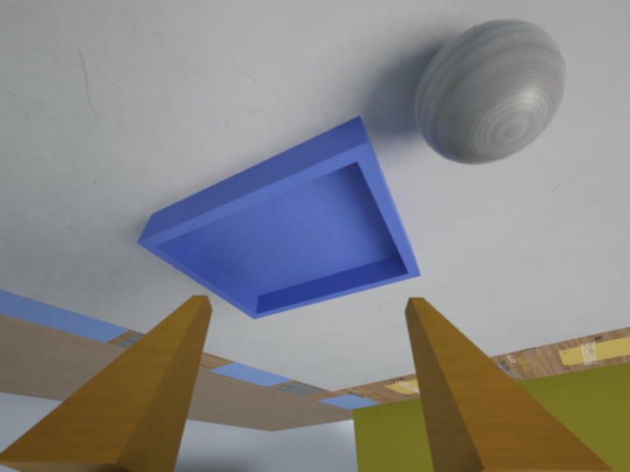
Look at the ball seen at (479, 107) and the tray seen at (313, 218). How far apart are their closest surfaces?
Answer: 1.8 centimetres.
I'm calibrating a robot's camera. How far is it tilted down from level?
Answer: 41 degrees.
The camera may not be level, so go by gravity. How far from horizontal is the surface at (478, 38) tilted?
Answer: 80 degrees.
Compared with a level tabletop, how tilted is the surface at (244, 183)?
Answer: 90 degrees.
